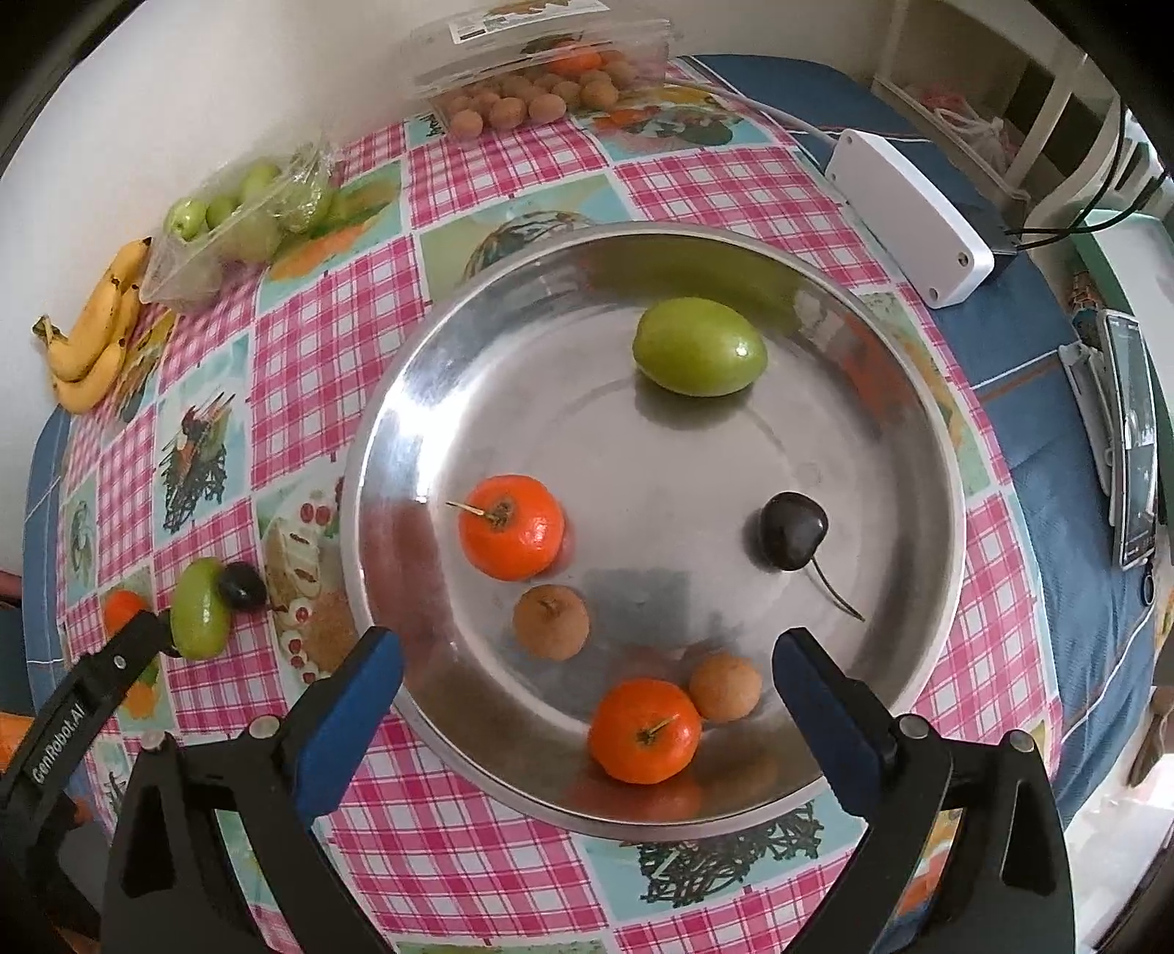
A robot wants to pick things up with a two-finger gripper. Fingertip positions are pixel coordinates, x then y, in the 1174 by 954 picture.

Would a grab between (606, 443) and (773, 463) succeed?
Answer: No

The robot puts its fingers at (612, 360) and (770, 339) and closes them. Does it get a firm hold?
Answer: Yes

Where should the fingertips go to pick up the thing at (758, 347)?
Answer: [[596, 375], [794, 359]]

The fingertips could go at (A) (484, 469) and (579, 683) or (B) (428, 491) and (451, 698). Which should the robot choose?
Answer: A

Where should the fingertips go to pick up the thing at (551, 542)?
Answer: [[444, 529], [629, 616]]

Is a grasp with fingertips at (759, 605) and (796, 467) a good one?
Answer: Yes

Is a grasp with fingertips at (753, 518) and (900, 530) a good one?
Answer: No

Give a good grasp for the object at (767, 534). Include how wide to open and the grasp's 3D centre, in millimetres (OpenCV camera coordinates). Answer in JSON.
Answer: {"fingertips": [[756, 476], [807, 594]], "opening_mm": 50, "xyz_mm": [75, 11, 160]}

